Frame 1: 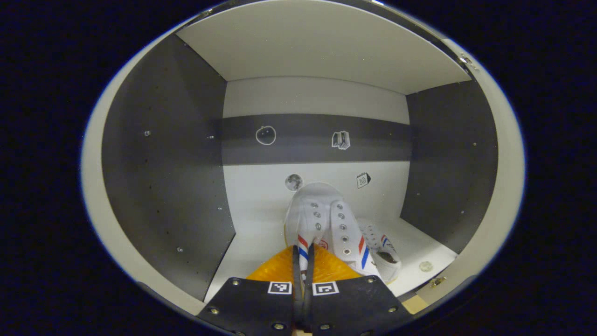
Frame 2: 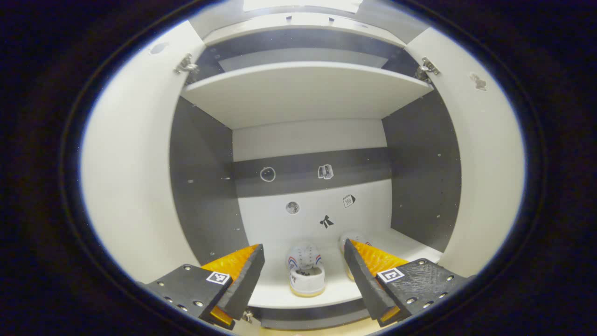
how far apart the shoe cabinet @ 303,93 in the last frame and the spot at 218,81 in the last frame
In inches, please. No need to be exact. 7 in.
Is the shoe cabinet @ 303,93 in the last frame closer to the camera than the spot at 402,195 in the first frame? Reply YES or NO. YES.
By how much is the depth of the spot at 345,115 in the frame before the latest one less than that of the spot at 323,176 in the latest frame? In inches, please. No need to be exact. 3 in.
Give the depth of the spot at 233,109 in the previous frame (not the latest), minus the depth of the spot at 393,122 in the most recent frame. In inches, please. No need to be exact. -2 in.
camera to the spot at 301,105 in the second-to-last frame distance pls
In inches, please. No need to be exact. 14 in.
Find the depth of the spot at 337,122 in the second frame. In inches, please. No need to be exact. 18 in.
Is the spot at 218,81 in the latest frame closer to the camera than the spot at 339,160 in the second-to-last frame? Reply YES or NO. YES.
